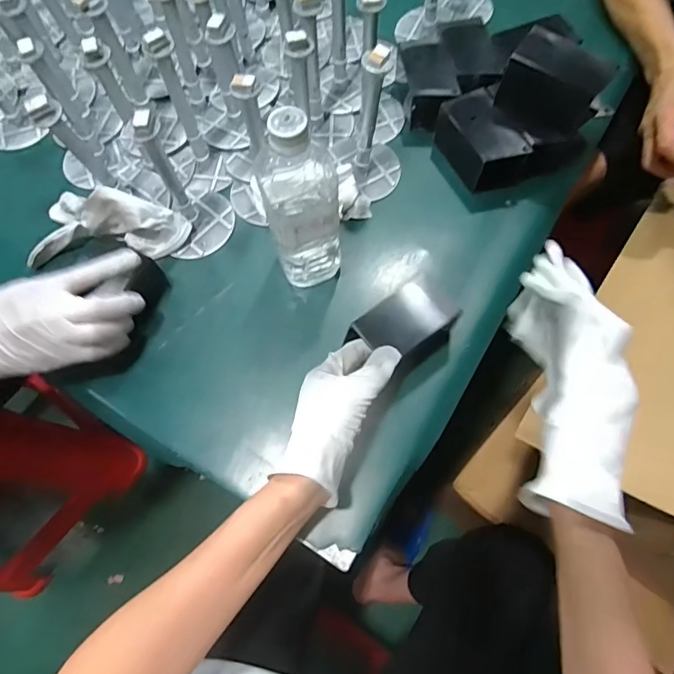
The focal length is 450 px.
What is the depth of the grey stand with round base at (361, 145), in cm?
48.8
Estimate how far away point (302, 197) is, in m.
0.386
